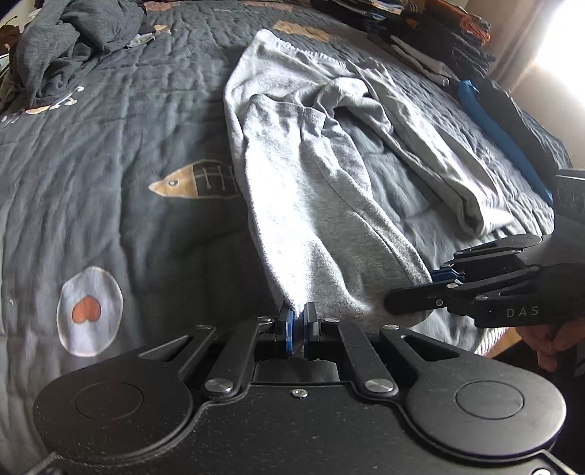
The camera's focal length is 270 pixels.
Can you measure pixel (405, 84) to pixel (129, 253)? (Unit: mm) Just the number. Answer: 714
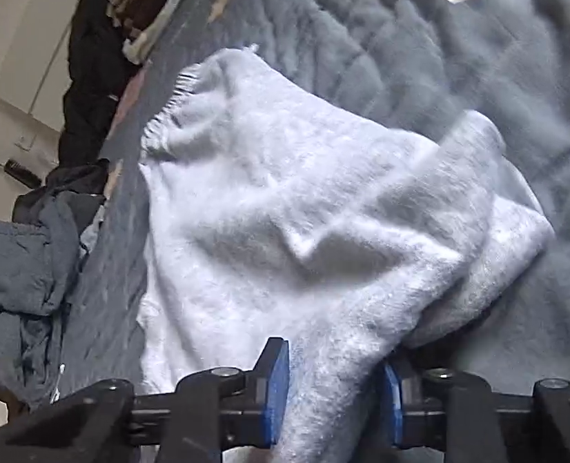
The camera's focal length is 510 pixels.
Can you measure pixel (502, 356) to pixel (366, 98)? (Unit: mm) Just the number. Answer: 173
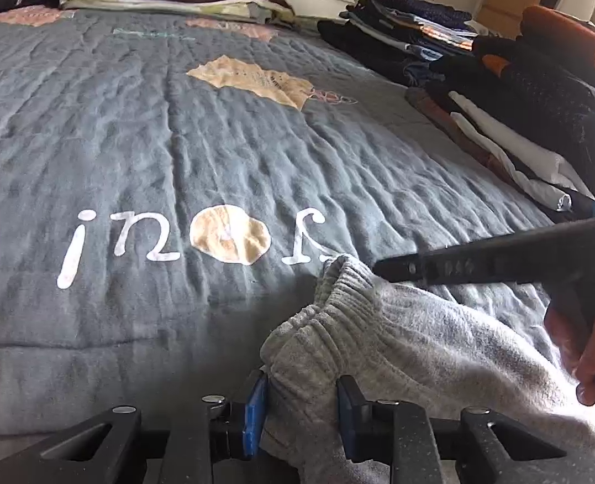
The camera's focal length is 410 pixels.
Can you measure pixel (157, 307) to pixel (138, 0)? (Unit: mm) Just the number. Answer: 1065
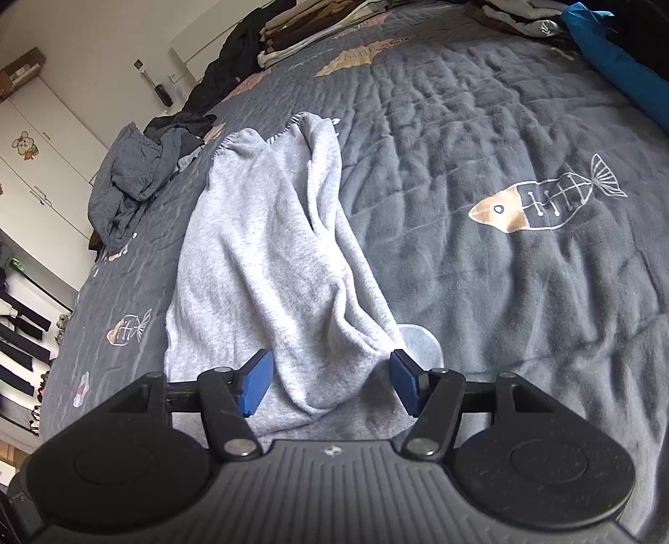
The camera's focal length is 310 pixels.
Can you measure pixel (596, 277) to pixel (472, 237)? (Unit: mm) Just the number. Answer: 96
